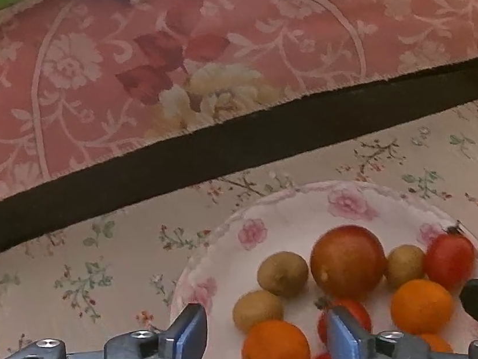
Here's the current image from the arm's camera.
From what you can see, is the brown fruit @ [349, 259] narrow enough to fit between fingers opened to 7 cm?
Yes.
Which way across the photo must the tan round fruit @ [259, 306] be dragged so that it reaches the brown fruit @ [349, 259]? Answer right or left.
right
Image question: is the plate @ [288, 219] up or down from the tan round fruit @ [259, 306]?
up
